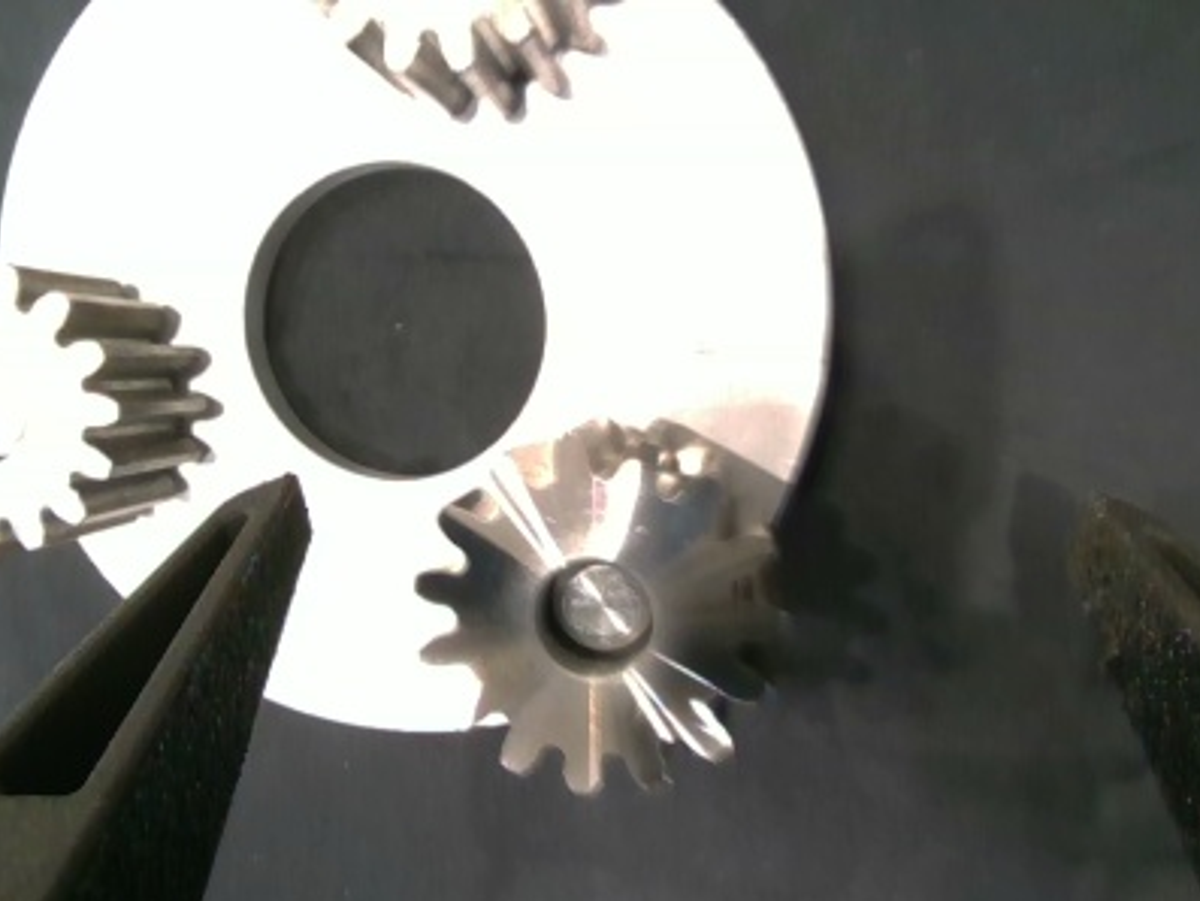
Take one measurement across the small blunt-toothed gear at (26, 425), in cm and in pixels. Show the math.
True size: about 4.0 cm
Edge pixels: (9, 538), (50, 272)
Apparent size = sqrt((50 - 9)^2 + (538 - 272)^2) = 269 px
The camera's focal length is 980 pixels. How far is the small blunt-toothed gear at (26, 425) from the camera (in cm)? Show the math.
Distance = focal length * true size / apparent size = 980 * 4.0 / 269 = 14.6 cm
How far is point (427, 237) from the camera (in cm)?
16.0
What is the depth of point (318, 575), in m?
0.165
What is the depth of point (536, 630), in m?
0.118
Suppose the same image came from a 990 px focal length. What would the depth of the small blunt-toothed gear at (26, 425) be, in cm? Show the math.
Distance = focal length * true size / apparent size = 990 * 4.0 / 269 = 14.7 cm
